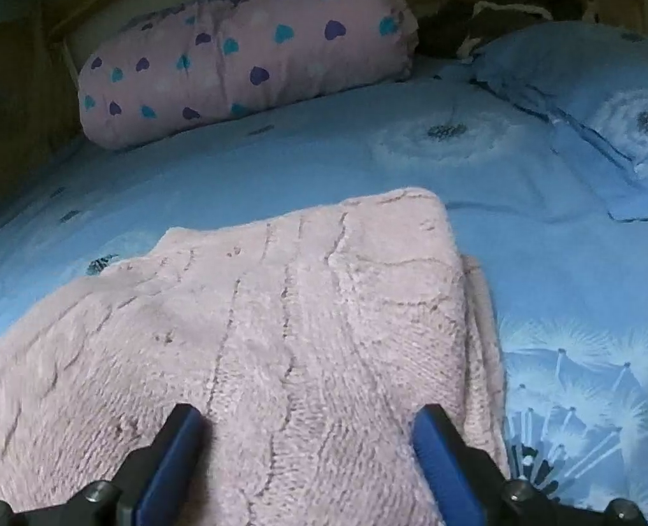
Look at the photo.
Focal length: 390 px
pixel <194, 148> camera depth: 26 in
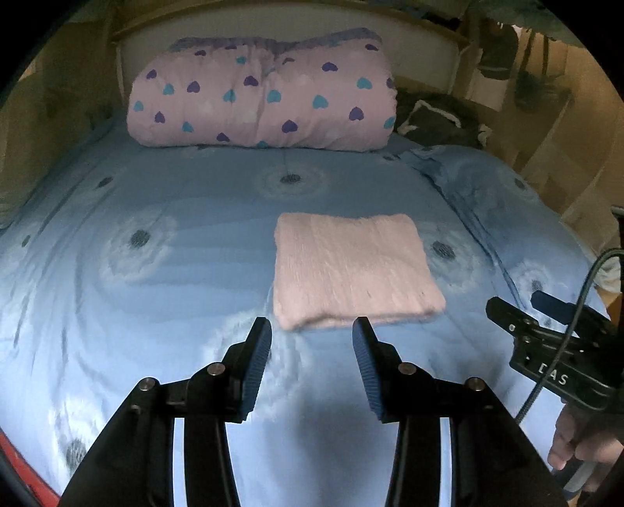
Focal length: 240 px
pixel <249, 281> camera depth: 13 in
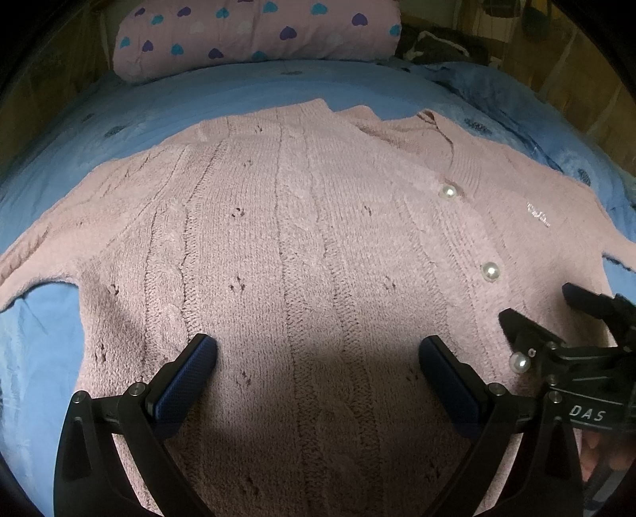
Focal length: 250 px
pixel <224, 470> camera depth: 3 in
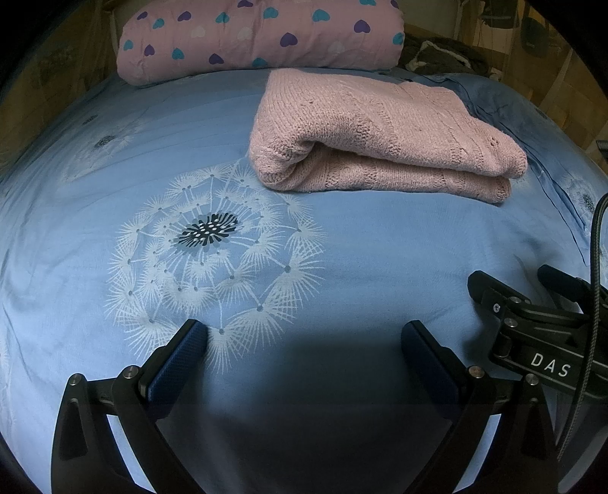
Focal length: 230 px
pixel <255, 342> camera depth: 4 in
